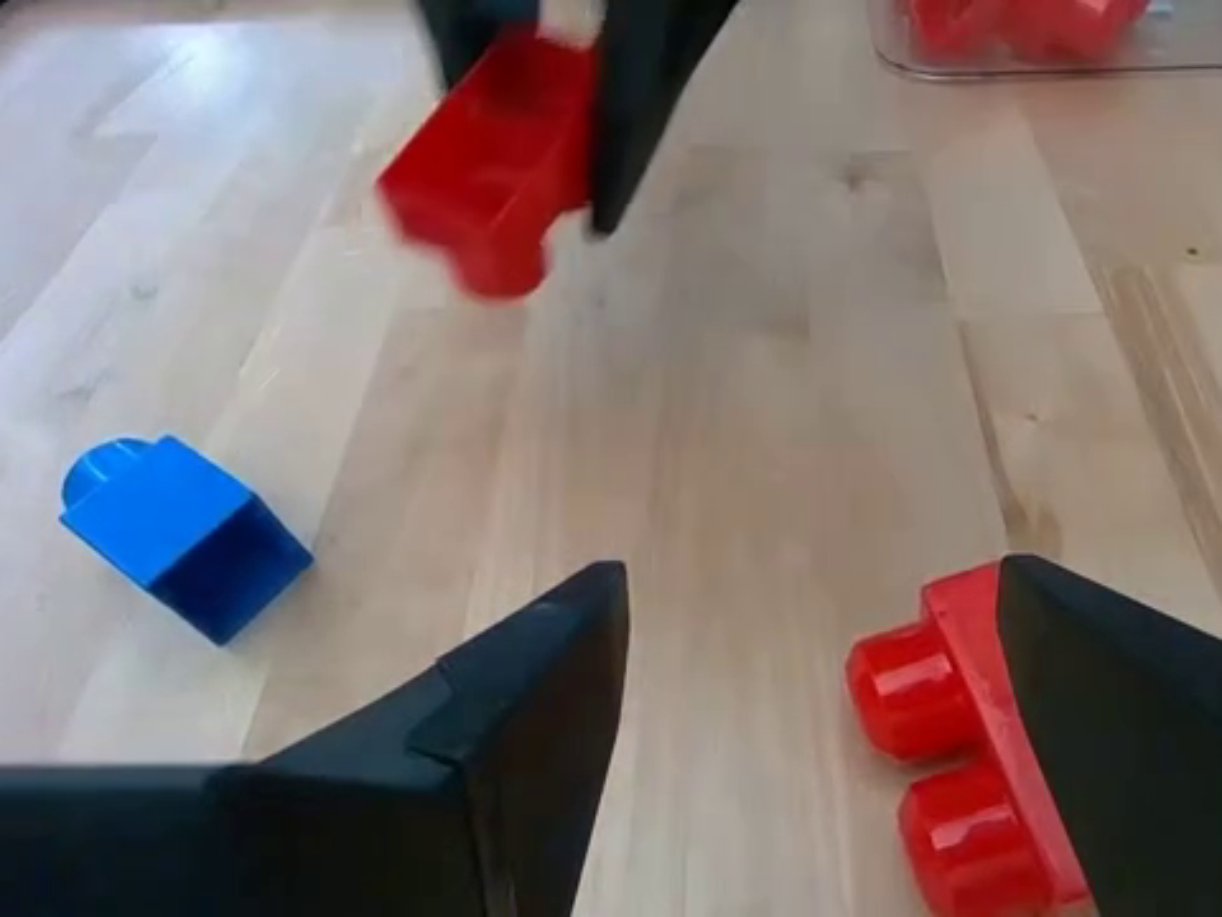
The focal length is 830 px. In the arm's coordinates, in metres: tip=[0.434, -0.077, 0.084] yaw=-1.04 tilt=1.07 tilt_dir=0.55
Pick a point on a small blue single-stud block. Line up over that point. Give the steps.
Small blue single-stud block: at (164, 513)
Spot straight below the gripper: (800, 826)
Offset right in the picture ~ -0.150 m
Offset up in the picture ~ 0.064 m
Picture right, in the arm's axes = (cos(yaw), sin(yaw)) = (cos(-1.04), sin(-1.04)) = (0.506, -0.862)
Picture up, in the arm's axes = (-sin(yaw), cos(yaw)) = (0.862, 0.506)
Move = offset right * picture right + offset up * picture up = -0.150 * (0.506, -0.862) + 0.064 * (0.862, 0.506) = (-0.021, 0.162) m
New position = tip + move = (0.434, -0.077) + (-0.021, 0.162) = (0.413, 0.085) m
Distance to move = sqrt((-0.021)**2 + 0.162**2) = 0.163 m
Lined up before moving (within 0.02 m)? 0.163 >= 0.02, so no
